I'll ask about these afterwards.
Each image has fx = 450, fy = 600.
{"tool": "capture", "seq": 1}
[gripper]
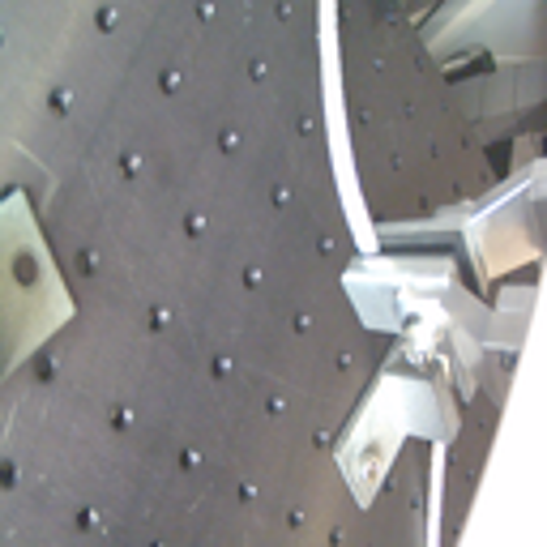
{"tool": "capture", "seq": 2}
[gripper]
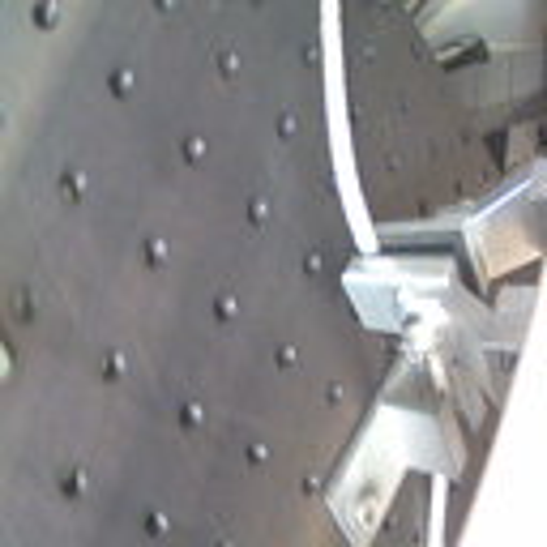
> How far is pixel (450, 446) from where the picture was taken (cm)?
14.8
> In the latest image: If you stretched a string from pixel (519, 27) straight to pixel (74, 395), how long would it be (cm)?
118.8
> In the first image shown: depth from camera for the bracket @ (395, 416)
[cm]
18.7
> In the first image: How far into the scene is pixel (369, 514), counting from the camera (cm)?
18.2
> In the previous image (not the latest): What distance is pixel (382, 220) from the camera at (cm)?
19.2
